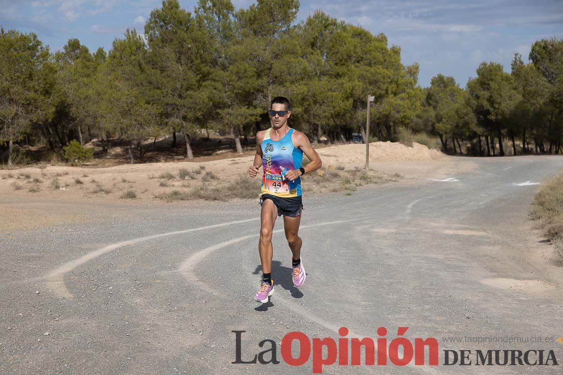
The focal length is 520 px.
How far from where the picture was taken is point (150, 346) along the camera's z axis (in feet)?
14.6

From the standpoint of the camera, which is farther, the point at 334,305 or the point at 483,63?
the point at 483,63

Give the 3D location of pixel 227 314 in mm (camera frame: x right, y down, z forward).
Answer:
(-550, 1293, 5320)

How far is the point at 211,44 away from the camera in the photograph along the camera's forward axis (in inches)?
1689

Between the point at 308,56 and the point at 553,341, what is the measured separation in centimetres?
4305

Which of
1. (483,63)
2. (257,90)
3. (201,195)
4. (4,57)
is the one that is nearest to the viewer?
(201,195)

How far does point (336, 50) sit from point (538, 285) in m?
44.2

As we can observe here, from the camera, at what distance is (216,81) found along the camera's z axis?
142 feet

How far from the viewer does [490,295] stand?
248 inches

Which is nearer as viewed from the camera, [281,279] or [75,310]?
[75,310]

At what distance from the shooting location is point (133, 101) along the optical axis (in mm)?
40812

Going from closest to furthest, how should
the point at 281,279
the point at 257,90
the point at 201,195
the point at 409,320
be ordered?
the point at 409,320 < the point at 281,279 < the point at 201,195 < the point at 257,90

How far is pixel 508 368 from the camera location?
13.3ft

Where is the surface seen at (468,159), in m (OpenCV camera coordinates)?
(16.74, -2.50, 46.94)

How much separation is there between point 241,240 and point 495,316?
19.1 feet

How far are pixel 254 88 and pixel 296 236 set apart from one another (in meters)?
37.5

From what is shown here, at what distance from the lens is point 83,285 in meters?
6.52

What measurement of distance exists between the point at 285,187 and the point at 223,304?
144 cm

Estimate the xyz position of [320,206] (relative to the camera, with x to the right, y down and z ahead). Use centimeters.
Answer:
(127, 62, 1700)

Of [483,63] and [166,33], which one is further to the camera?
[483,63]

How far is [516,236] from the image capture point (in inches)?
439

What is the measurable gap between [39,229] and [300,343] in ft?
30.4

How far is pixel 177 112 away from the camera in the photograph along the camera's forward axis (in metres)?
41.8
